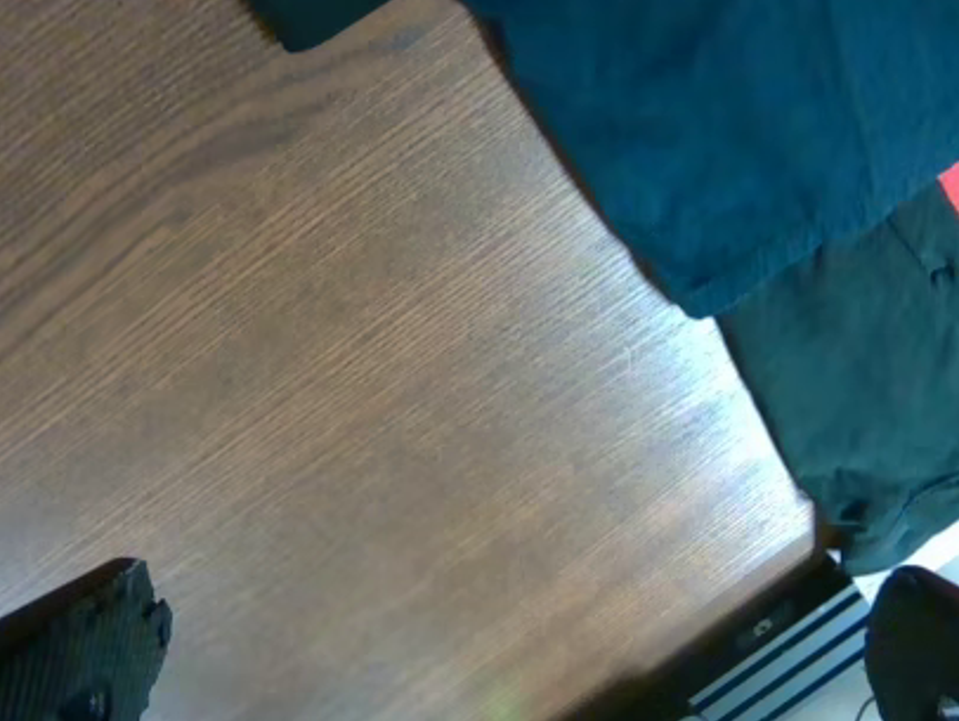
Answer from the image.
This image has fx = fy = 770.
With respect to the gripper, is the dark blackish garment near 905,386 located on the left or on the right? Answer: Right for the dark blackish garment near 905,386.
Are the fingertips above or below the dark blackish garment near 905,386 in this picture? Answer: The fingertips appear below the dark blackish garment near 905,386 in the picture.
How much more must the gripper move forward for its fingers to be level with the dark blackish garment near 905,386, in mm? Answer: 227 mm more.
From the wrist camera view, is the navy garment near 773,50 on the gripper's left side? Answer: No.
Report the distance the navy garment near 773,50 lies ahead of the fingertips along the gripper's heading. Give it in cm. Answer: 20.3 cm along the approach axis.
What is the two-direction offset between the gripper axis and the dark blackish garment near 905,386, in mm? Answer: The gripper should go 174 mm right and 97 mm down.
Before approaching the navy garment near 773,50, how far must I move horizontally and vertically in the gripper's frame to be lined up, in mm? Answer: The alignment correction needed for the navy garment near 773,50 in the gripper's frame is 87 mm right and 47 mm up.
